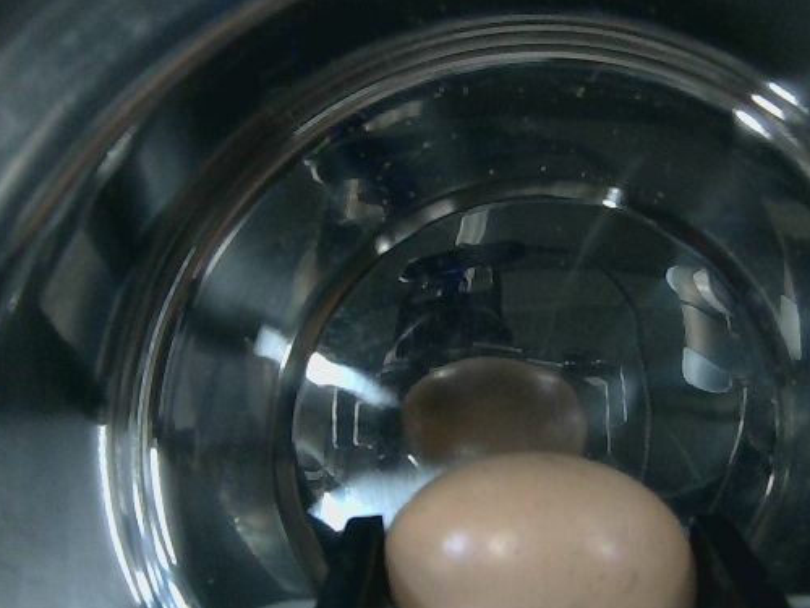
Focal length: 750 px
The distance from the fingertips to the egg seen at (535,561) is 0.04 m.
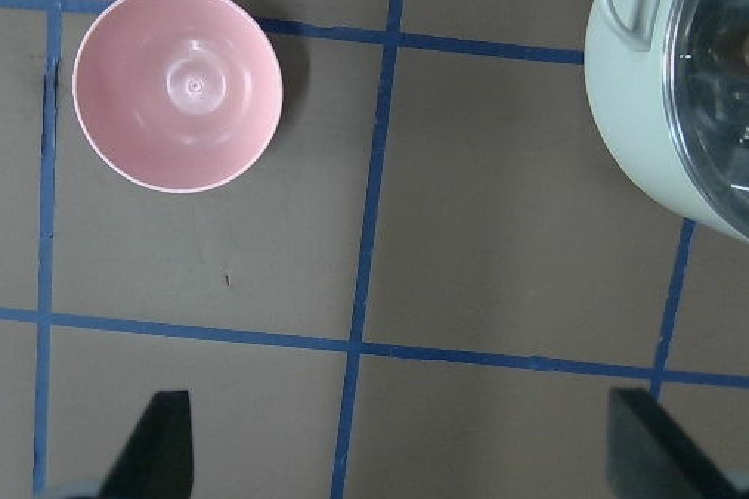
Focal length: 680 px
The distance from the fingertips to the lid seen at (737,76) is 0.39 m.
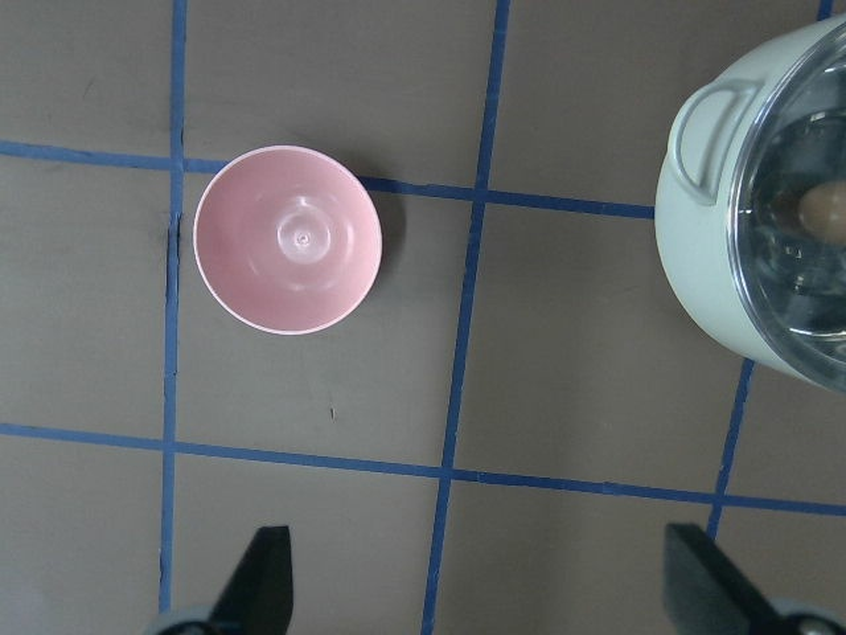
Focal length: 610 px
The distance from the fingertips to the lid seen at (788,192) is 0.39 m.
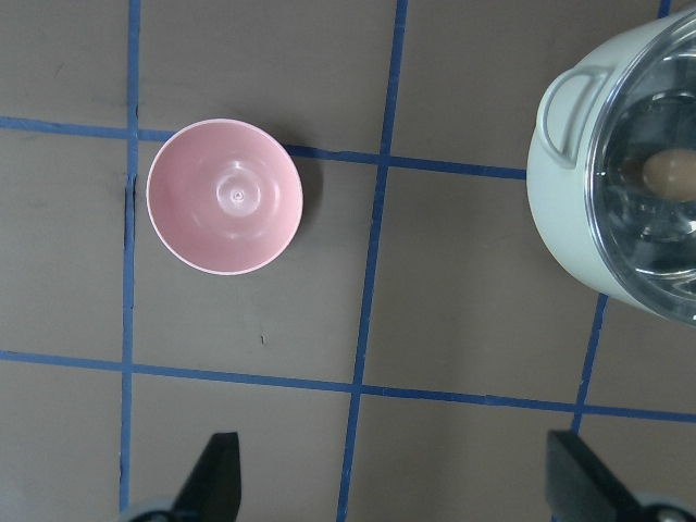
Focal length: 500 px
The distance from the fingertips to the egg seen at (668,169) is 0.39 m.
